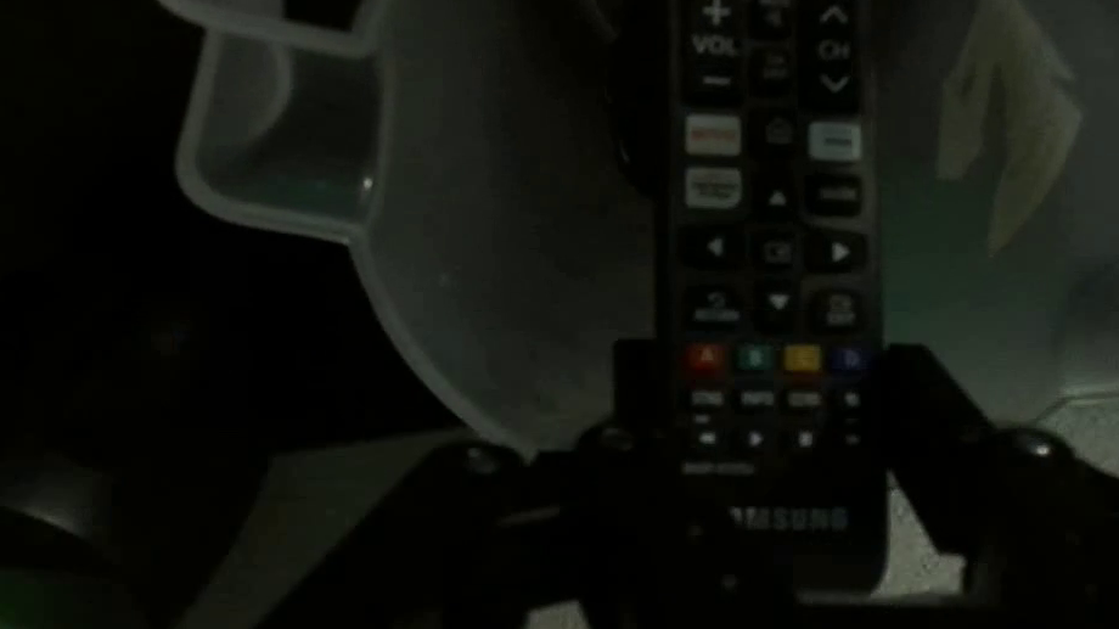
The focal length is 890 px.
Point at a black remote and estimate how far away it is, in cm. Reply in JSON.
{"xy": [769, 218], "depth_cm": 16.2}
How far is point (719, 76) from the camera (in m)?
0.16
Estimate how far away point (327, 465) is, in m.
0.36
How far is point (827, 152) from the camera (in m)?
0.17
